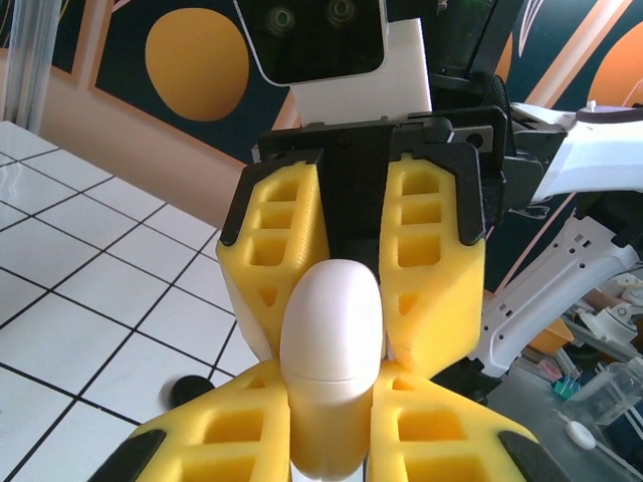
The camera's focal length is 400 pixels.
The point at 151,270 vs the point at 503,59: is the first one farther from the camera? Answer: No.
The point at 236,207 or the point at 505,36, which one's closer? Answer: point at 236,207
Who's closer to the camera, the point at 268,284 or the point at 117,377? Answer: point at 268,284
